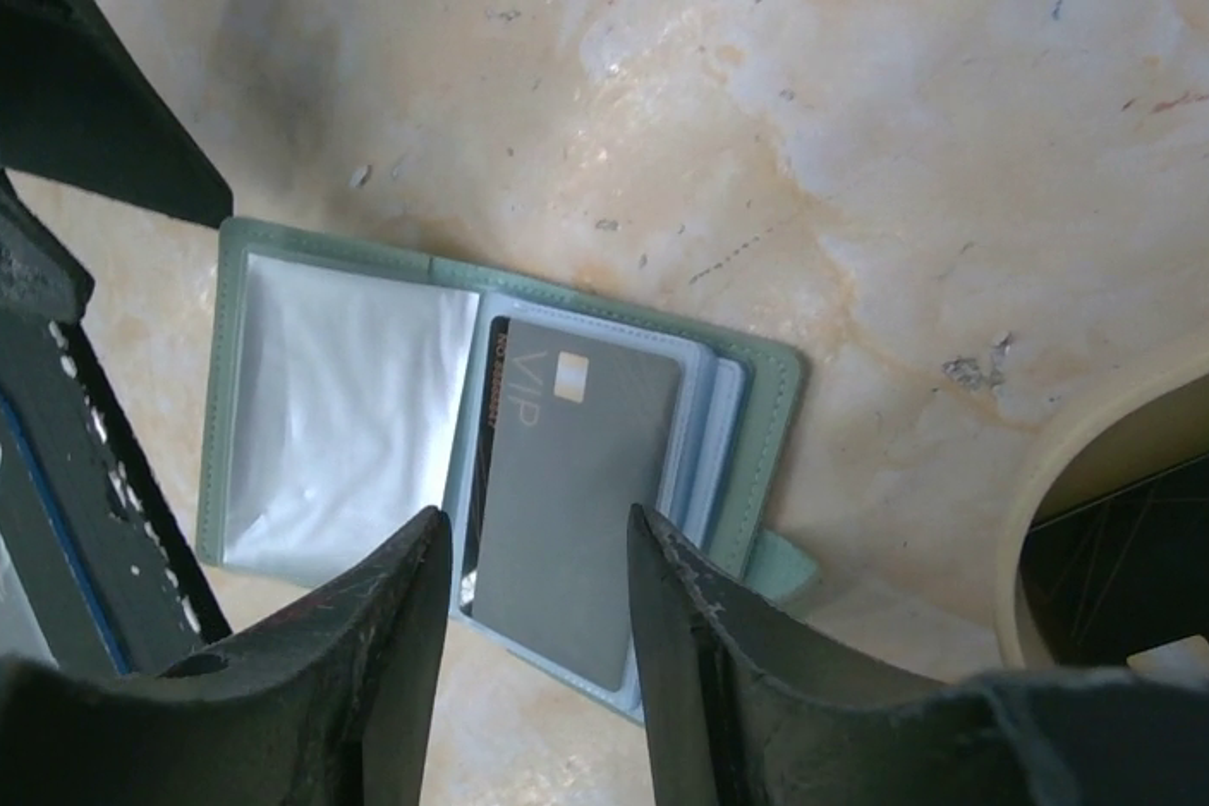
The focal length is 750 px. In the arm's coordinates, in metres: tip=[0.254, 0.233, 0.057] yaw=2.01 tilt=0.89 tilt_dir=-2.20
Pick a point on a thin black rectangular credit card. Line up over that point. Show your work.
Thin black rectangular credit card: pixel (581, 394)
Where the gripper would land: (612, 489)
Gap right in the image ≈ -0.008 m
Gap up in the image ≈ 0.023 m
Image right, in the arm's axes = (cos(yaw), sin(yaw)) = (cos(2.01), sin(2.01)) = (-0.425, 0.905)
Image up, in the arm's axes = (-sin(yaw), cos(yaw)) = (-0.905, -0.425)
Move = gap right · image right + gap up · image up = -0.008 · (-0.425, 0.905) + 0.023 · (-0.905, -0.425) = (-0.017, -0.017) m
Target = tip + move = (0.254, 0.233) + (-0.017, -0.017) = (0.237, 0.216) m
Length of the move = √((-0.017)² + (-0.017)²) = 0.024 m
Lined up before moving (within 0.02 m)? 0.024 ≥ 0.02, so no
